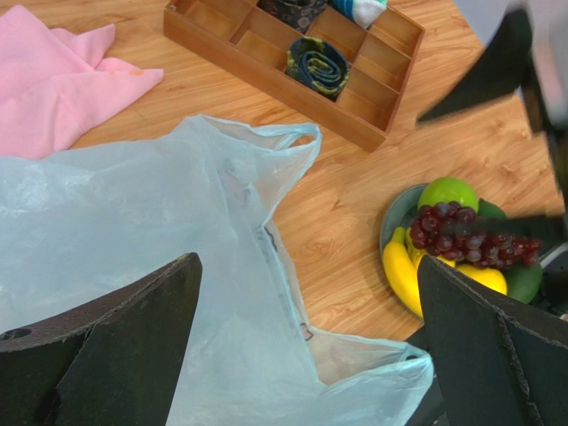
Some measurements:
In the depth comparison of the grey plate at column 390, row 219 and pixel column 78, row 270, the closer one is pixel column 78, row 270.
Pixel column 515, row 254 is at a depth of 479 millimetres.
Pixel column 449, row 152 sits 636 millimetres from the camera.
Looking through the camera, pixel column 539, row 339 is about 73 millimetres away.
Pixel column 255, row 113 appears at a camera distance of 551 millimetres.
